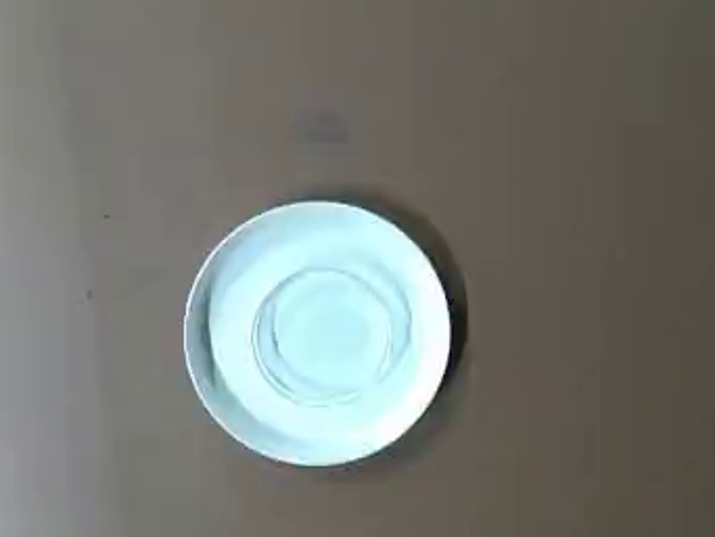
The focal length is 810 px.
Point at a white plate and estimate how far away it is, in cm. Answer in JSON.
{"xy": [316, 318], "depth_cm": 57.5}
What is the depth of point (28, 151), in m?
0.560
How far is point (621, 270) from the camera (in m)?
0.575
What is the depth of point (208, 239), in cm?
57.0
